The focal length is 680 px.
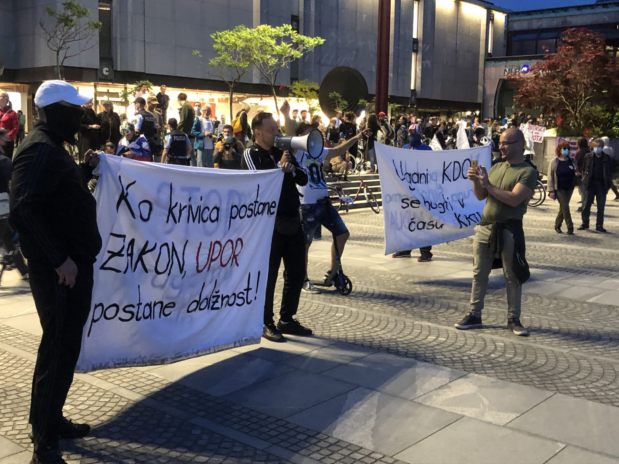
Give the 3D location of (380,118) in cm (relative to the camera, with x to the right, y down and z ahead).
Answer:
(247, -397, 2373)

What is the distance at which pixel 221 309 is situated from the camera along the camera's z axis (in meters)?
5.36

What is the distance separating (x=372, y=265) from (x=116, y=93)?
102ft

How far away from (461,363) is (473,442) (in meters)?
1.60

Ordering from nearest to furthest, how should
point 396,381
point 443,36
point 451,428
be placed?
point 451,428 → point 396,381 → point 443,36

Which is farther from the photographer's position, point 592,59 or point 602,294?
point 592,59

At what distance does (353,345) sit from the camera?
19.9 feet

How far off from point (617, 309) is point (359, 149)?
1778cm

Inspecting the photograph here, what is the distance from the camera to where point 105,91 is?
37.5 metres

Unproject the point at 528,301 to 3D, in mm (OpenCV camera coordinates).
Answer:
(2565, 821, 7977)

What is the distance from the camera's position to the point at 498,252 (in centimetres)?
648

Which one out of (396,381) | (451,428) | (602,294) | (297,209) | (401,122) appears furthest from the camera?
(401,122)

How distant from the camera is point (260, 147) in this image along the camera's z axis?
6.33 meters

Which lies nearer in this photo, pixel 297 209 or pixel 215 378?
pixel 215 378

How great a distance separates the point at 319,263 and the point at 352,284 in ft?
4.57

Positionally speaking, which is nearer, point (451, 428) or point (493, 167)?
point (451, 428)

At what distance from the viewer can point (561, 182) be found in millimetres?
13938

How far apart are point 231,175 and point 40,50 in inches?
1349

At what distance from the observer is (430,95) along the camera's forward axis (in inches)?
2372

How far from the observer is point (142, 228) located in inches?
187

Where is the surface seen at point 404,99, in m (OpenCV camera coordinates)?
(8.07, -11.24, 57.66)

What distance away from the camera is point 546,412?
455cm

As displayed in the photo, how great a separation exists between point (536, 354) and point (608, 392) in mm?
951
